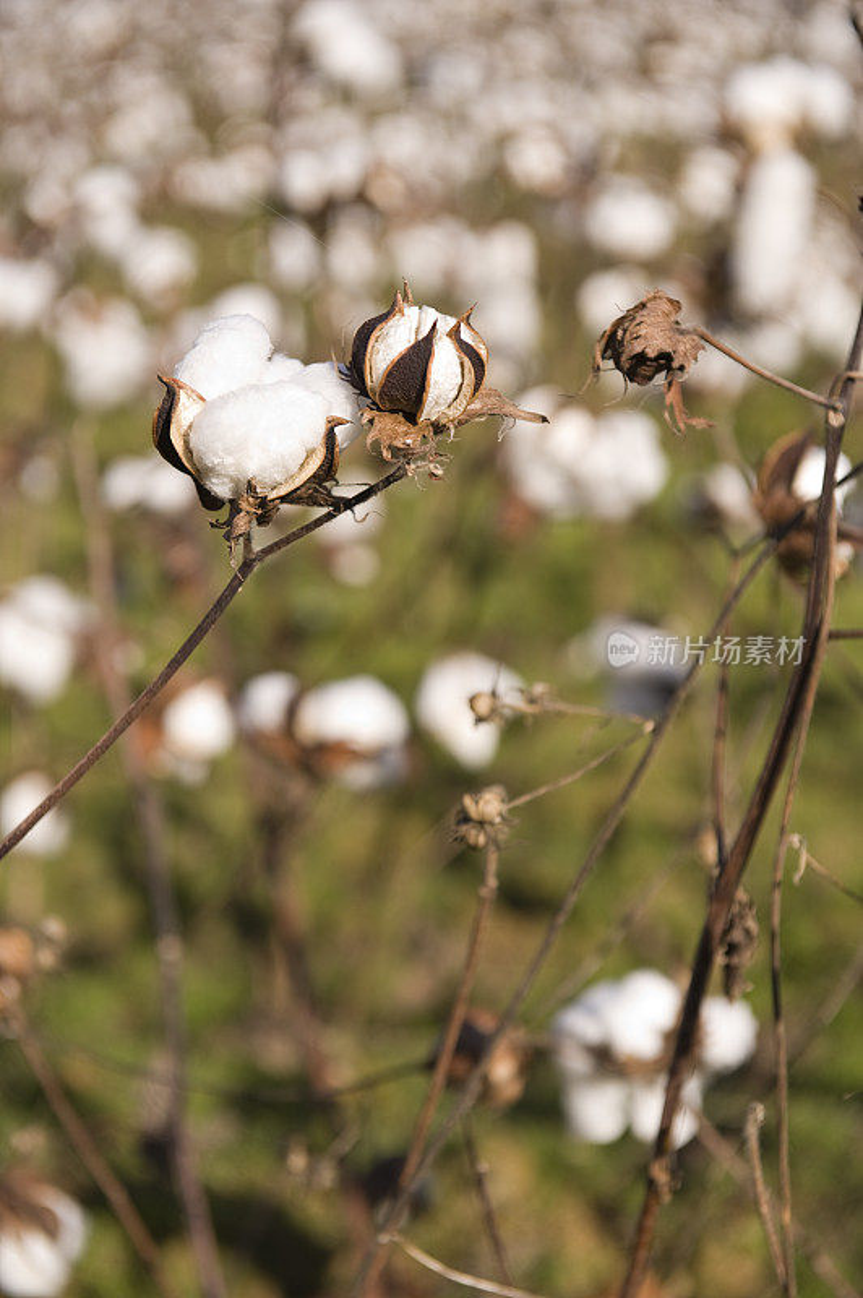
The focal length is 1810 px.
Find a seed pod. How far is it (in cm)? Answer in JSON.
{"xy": [419, 362], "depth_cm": 45.2}
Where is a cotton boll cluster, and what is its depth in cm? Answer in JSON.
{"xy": [639, 1057], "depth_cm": 67.6}
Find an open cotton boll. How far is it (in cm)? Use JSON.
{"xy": [255, 437], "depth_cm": 44.4}
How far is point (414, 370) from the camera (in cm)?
45.2
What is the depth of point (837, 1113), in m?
0.929
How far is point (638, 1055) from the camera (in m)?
0.675
